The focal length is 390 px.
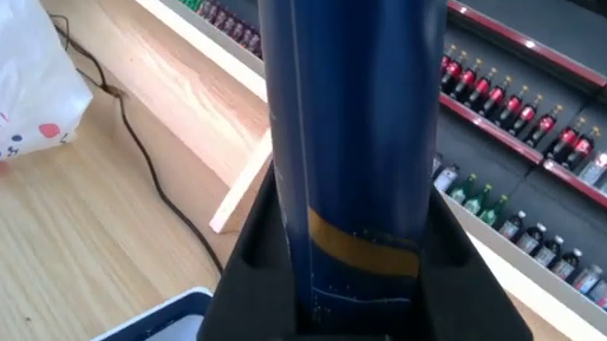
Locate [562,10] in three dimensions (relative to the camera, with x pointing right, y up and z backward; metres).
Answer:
(1.172, 0.727, -1.690)

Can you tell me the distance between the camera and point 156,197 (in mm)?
444

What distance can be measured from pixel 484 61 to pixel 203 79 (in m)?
1.574

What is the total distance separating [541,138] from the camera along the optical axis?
162.3 centimetres

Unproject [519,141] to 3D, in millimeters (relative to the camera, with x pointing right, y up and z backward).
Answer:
(942, 129, -1652)

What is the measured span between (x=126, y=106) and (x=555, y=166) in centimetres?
166.1

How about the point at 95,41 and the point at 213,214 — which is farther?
the point at 95,41

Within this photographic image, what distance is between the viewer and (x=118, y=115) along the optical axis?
568 mm

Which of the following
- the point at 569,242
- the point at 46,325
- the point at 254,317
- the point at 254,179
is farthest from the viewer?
the point at 569,242

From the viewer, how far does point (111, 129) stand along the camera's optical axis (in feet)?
1.702

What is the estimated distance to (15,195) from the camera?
31.9 centimetres

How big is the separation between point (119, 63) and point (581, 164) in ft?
5.701

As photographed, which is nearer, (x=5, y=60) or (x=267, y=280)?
(x=267, y=280)

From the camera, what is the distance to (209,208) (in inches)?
19.06

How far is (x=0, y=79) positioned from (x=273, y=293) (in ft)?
1.246

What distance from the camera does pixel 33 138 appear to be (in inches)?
14.19

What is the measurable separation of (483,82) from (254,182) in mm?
1609

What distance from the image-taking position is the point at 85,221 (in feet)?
1.119

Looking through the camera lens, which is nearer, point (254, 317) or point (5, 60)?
point (254, 317)

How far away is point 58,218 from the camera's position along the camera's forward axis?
1.066ft

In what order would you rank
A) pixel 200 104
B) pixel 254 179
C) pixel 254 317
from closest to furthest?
pixel 254 317 < pixel 254 179 < pixel 200 104

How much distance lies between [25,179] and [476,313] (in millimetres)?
388

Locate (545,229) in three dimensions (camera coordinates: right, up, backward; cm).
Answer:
(101.5, -24.8, -158.7)
